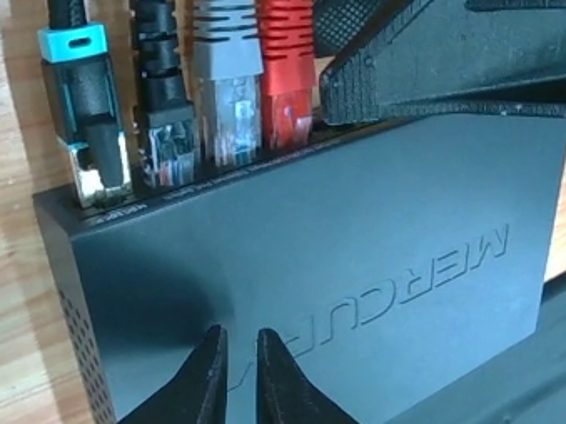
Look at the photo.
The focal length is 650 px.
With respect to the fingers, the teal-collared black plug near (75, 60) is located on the left.
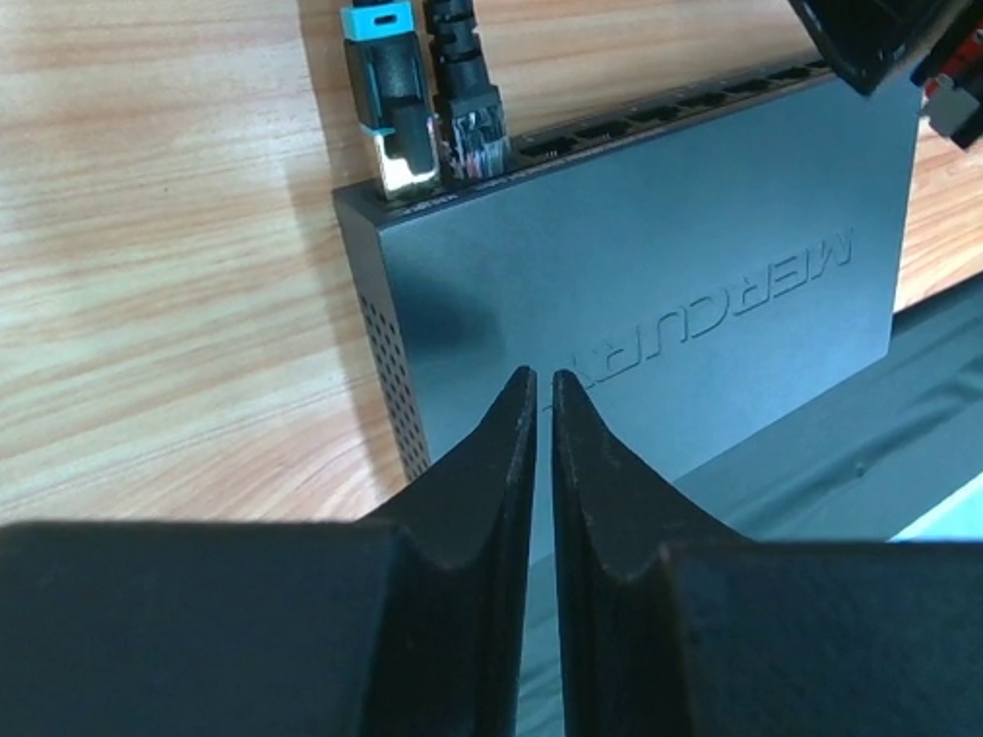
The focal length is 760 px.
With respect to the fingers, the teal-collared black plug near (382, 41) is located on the left.
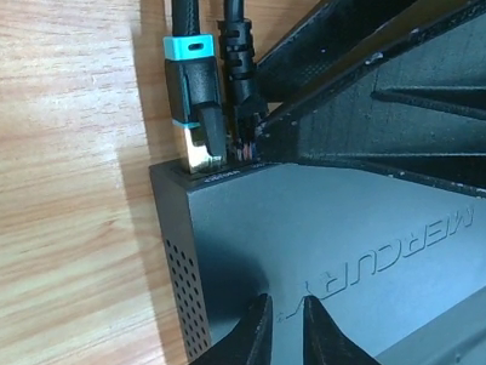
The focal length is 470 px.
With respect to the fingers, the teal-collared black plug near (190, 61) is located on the left.
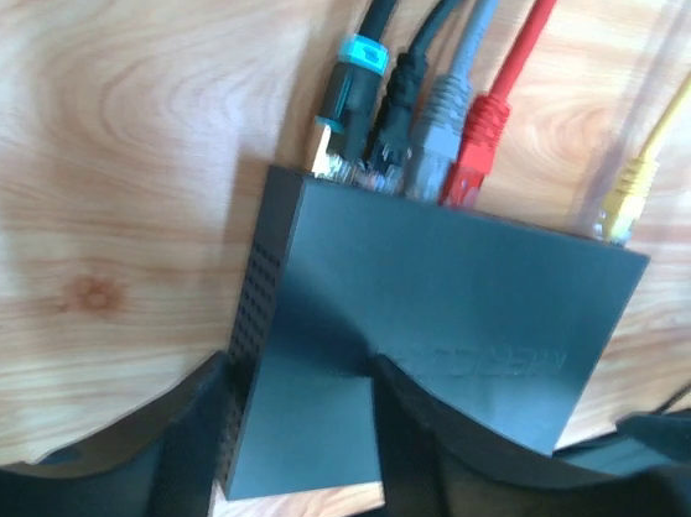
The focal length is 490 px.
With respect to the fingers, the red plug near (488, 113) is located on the right.
